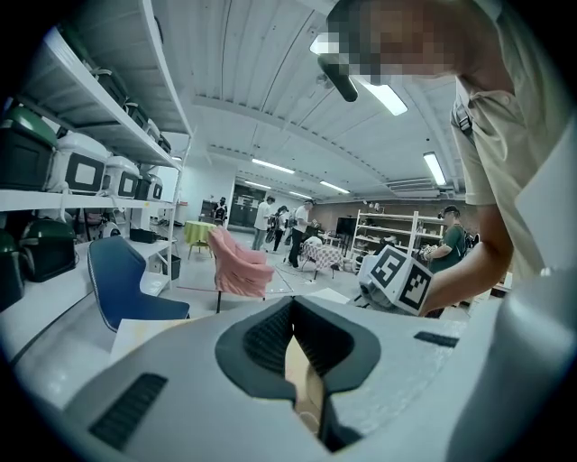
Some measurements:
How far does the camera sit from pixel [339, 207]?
5.171 metres
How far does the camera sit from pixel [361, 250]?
4.174 metres
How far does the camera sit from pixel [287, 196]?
5.362 metres
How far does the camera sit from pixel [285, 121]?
2.082 metres
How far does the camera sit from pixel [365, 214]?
4.260 metres
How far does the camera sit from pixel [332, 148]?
2.609 metres
